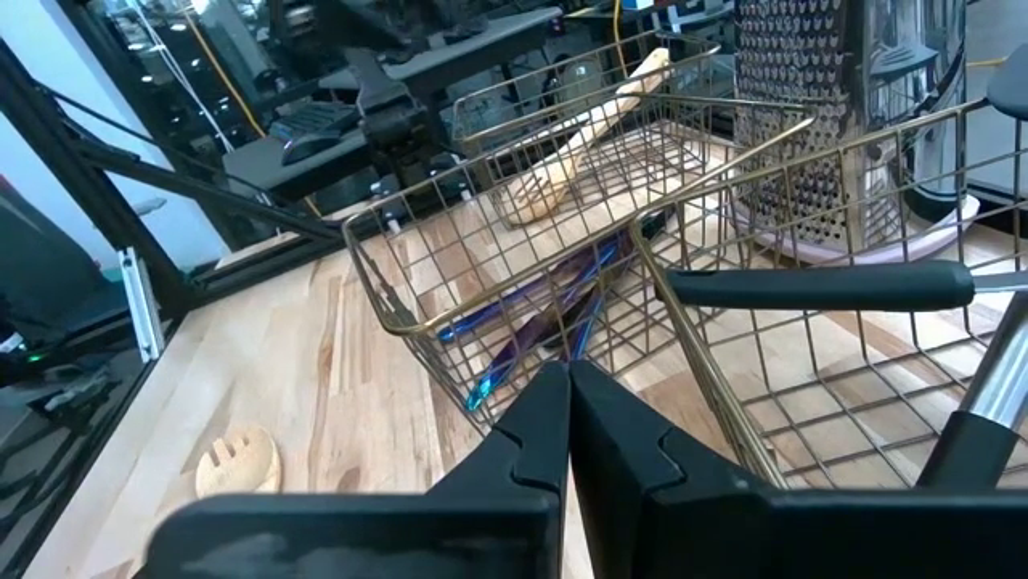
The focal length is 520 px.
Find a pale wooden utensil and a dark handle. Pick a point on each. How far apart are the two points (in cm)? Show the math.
Pale wooden utensil: at (241, 465), depth ~ 38.6 cm
Dark handle: at (922, 287), depth ~ 19.4 cm
Offset across the image ~ 38.5 cm
Depth offset = 38.6 - 19.4 = 19.2 cm
Distance = sqrt(offset across the image**2 + depth offset**2) = sqrt(38.5**2 + 19.2**2) = 43.0 cm
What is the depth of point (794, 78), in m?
0.322
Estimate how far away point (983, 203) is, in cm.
35.3
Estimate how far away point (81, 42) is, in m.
2.924
